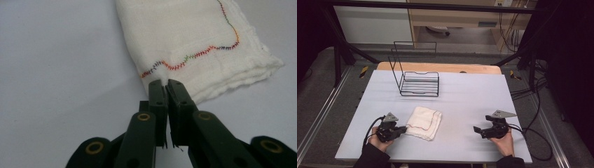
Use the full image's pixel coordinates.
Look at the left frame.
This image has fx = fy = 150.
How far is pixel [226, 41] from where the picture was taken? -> About 0.144 m
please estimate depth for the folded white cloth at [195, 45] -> About 0.134 m
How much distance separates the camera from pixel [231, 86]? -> About 0.137 m
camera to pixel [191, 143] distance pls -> About 0.075 m
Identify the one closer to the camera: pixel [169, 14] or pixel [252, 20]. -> Pixel [169, 14]
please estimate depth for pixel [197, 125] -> About 0.065 m
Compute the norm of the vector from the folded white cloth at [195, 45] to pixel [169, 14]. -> About 0.039 m
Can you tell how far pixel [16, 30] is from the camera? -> About 0.132 m
